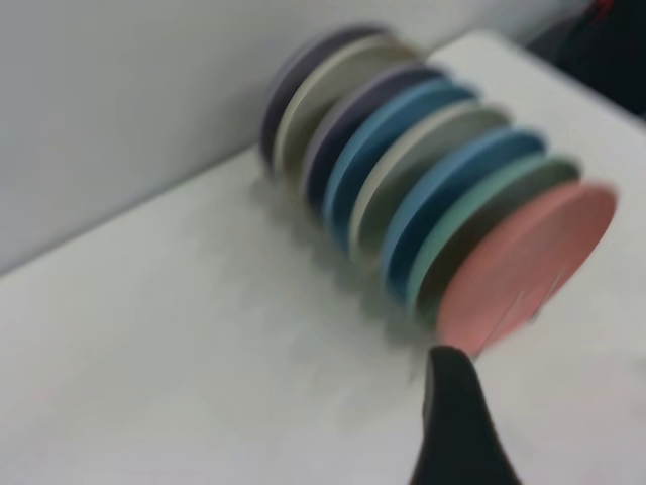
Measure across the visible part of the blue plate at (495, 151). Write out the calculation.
Actual span ≈ 14.6 cm
Edge pixels: (382, 269), (516, 129)
Span in the image = sqrt((516 - 382)^2 + (269 - 129)^2) = 194 px
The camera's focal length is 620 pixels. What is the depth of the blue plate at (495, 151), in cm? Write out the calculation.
Distance = focal length * actual span / span in the image = 620 * 14.6 / 194 = 46.7 cm
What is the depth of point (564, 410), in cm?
54.2
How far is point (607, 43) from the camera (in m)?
1.074
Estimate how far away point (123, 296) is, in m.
0.587
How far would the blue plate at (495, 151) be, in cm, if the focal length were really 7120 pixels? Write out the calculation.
Distance = focal length * actual span / span in the image = 7120 * 14.6 / 194 = 535.8 cm
